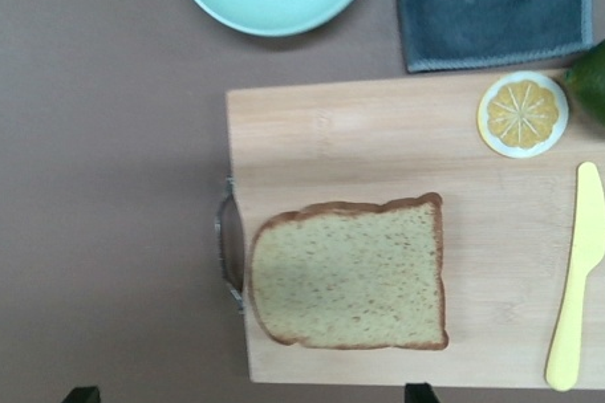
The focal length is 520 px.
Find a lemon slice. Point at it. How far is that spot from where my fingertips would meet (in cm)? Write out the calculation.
Where the fingertips would meet: at (254, 391), depth: about 16.4 cm
Lemon slice: at (522, 115), depth: about 34.6 cm
Forward = object depth - fingertip depth = 34.6 - 16.4 = 18.2 cm
Right of the fingertips: about 16.9 cm
Down from the fingertips: about -12.0 cm
Distance = sqrt(forward^2 + right^2 + down^2) = sqrt(18.2^2 + 16.9^2 + (-12.0)^2) = 27.6 cm
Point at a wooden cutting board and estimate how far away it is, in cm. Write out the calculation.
Pixel: (372, 142)
Opposite edges: (463, 385), (469, 73)
Size in pixels = sqrt((469 - 463)^2 + (385 - 73)^2) = 312 px
Physical size: about 23.6 cm
Depth = focal length * physical size / size in pixels = 520 * 23.6 / 312 = 39.3 cm
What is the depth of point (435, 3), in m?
0.345
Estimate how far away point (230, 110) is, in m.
0.375
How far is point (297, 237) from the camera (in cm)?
37.4
